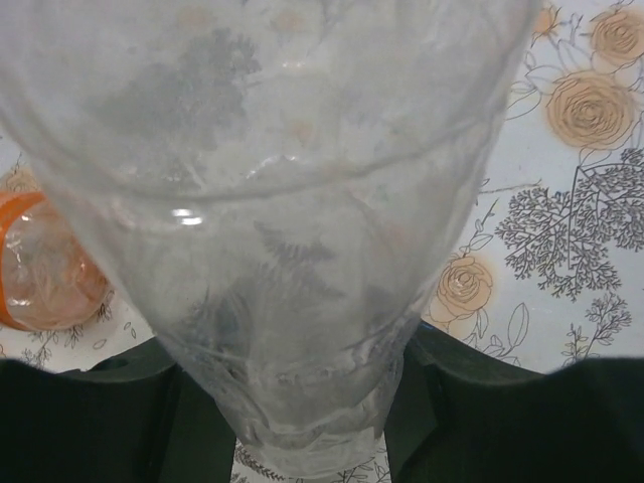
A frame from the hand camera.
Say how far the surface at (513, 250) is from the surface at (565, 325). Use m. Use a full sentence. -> Measured point to point, the surface at (513, 250) and the surface at (565, 325) are 0.041 m apart.
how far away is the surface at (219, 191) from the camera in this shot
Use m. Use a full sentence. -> The camera's distance to the surface at (219, 191) comes out to 0.196 m.
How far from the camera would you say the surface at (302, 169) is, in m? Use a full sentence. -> The camera sees the surface at (302, 169) at a depth of 0.198 m.
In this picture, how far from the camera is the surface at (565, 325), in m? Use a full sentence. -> The camera sees the surface at (565, 325) at a depth of 0.179 m.
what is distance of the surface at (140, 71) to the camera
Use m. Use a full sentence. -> Along the camera's viewing axis, the surface at (140, 71) is 0.212 m out.
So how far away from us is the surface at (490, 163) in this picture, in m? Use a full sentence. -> From the lens, the surface at (490, 163) is about 0.193 m away.
